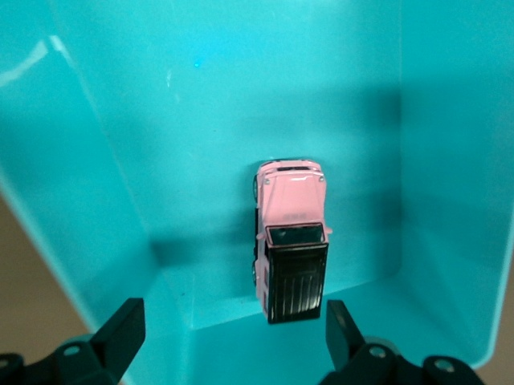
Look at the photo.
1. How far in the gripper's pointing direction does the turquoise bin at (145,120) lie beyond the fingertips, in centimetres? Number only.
6.5
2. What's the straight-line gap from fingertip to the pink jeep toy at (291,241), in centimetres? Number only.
7.3
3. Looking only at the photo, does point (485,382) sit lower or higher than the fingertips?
lower
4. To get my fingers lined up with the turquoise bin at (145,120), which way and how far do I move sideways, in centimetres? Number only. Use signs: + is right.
-6.7
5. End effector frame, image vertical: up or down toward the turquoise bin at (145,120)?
up
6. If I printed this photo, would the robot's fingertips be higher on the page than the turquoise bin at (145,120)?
no
